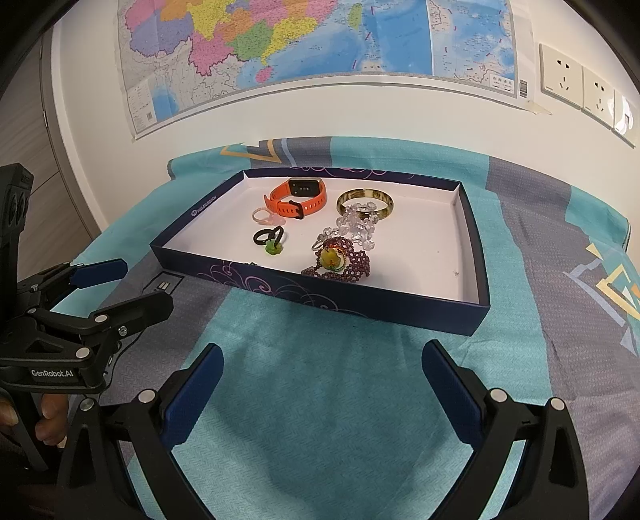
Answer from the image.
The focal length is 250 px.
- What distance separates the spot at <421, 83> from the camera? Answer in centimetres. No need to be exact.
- The depth is 25 cm.
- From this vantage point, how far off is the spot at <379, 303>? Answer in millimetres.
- It's about 145 mm away.
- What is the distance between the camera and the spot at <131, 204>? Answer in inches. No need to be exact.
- 29 in, roughly.
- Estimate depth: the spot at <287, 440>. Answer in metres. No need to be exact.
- I'd say 0.11 m.
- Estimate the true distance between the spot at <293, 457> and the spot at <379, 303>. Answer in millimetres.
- That's roughly 102 mm.
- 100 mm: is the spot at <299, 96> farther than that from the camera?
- yes
